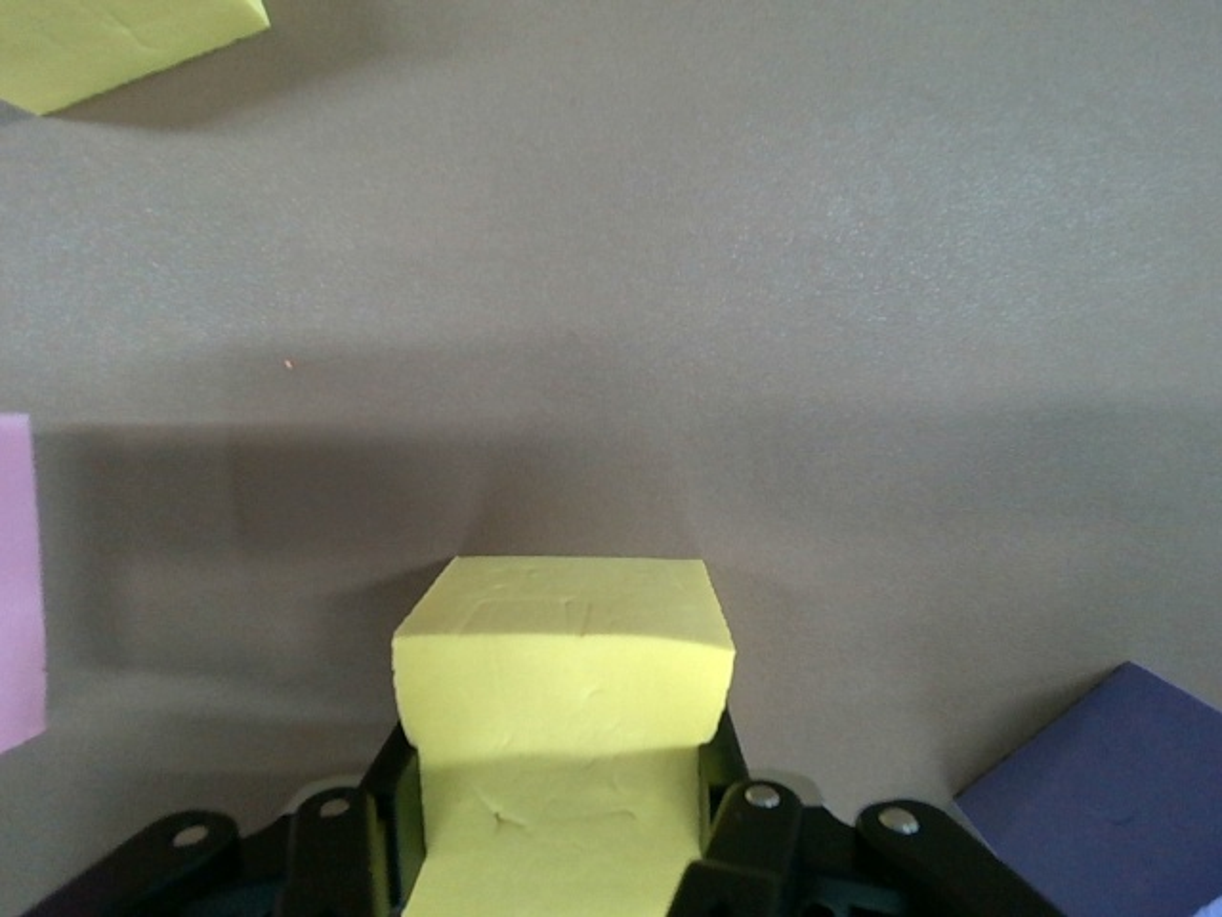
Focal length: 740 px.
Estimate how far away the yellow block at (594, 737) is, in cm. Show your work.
Physical size ≈ 5.3 cm
Edges: (411, 737), (707, 737)
Size in pixels = 707 - 411 = 296 px
Distance from the camera = focal length × physical size / size in pixels = 740 × 5.3 / 296 = 13.2 cm
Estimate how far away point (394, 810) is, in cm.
12.0
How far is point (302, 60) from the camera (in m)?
0.172
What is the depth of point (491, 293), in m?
0.179
